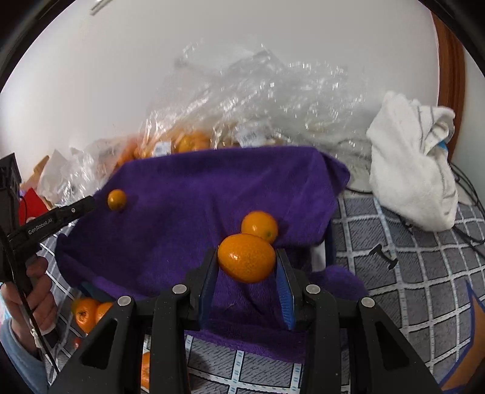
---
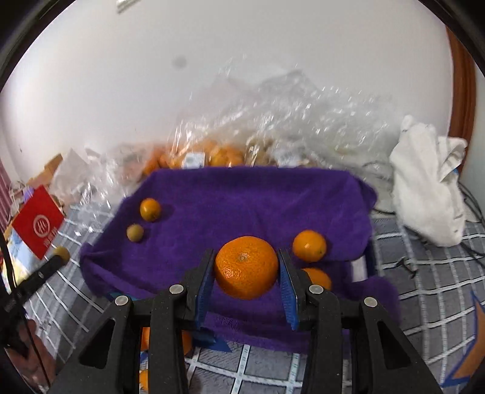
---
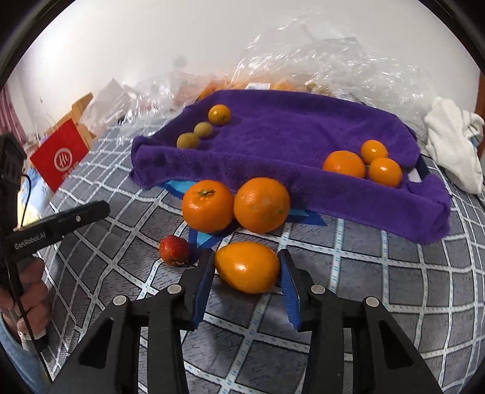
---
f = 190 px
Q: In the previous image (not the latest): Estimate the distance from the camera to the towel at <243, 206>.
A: 25.2 cm
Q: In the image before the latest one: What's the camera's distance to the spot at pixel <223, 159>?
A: 32.6 cm
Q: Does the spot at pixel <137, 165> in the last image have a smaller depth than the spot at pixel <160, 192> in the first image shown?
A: Yes
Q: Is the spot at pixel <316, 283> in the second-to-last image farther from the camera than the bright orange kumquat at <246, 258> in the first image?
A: Yes
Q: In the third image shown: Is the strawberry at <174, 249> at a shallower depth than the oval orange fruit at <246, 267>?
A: No
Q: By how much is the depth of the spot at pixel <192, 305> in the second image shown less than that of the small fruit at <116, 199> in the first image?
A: 15.8 cm
